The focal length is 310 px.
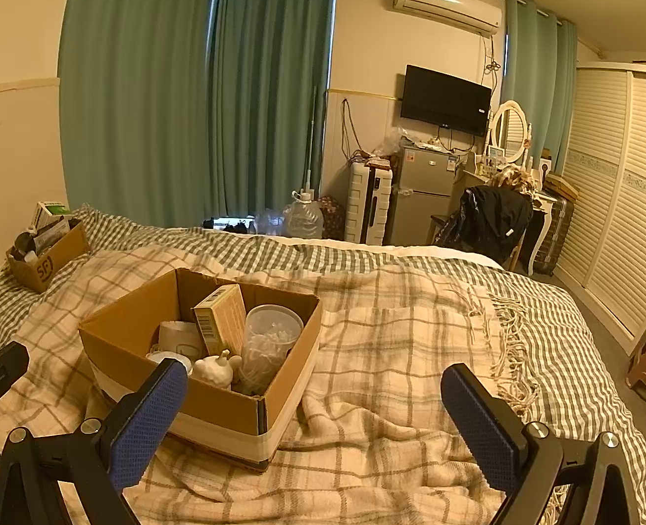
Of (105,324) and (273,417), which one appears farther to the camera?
(105,324)

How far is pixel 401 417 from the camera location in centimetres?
31.2

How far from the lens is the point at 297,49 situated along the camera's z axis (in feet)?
6.394

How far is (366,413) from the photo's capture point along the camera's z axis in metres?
0.307

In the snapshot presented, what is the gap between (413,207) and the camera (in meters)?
2.041

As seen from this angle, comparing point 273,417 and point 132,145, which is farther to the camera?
point 132,145

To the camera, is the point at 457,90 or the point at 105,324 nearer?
the point at 105,324

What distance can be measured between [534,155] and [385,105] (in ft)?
4.525

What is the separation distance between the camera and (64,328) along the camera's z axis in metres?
0.335

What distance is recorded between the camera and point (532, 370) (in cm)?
37.7

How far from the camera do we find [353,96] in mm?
2081

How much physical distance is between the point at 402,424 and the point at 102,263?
588 millimetres

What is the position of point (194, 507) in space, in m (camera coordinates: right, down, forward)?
(-0.110, 0.212, 0.183)

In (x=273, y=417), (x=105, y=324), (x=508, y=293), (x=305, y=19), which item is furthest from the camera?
(x=305, y=19)

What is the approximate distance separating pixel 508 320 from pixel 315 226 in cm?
150.3

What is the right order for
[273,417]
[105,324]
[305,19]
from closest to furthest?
[273,417] → [105,324] → [305,19]

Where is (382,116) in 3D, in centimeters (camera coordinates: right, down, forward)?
(45.8, -112.5, 212.5)

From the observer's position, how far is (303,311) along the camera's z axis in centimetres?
36.4

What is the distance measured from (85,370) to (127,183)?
4.128ft

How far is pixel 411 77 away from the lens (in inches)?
75.53

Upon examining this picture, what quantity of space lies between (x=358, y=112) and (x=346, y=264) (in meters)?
1.930

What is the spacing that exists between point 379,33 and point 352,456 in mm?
2543

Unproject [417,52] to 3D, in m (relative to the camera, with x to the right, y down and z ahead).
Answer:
(0.732, -1.626, 1.873)
